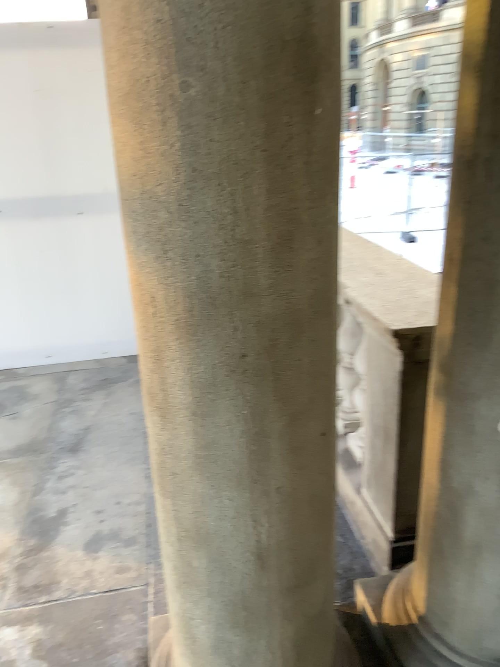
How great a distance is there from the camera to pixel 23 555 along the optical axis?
214 centimetres

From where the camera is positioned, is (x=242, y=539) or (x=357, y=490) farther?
(x=357, y=490)

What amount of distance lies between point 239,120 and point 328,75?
172mm

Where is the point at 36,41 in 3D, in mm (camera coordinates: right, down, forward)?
(-1219, -1632, 3174)

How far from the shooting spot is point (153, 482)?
45.1 inches

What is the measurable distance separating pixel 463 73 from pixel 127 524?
199 cm

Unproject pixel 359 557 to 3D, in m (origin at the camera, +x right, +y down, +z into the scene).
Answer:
(0.39, 0.81, 1.93)

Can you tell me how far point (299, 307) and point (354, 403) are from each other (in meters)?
1.43

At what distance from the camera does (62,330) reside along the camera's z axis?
12.5 feet

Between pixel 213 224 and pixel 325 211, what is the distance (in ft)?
0.70

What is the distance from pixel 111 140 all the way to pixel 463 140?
0.66 metres

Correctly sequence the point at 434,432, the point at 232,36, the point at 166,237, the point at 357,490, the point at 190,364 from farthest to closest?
1. the point at 357,490
2. the point at 434,432
3. the point at 190,364
4. the point at 166,237
5. the point at 232,36

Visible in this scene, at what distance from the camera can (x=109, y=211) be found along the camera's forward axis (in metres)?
3.61

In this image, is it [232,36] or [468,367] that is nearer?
[232,36]

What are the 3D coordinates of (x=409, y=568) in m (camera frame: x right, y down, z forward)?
(0.46, 0.69, 1.59)

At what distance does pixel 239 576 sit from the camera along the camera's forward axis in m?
1.12

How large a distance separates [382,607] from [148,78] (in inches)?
60.8

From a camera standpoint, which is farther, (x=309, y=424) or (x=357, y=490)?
(x=357, y=490)

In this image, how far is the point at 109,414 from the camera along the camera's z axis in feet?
10.3

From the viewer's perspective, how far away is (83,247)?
3.64m

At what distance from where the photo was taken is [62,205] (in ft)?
11.6

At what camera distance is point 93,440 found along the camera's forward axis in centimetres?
288

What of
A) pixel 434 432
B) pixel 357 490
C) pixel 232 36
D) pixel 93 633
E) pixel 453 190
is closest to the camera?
pixel 232 36
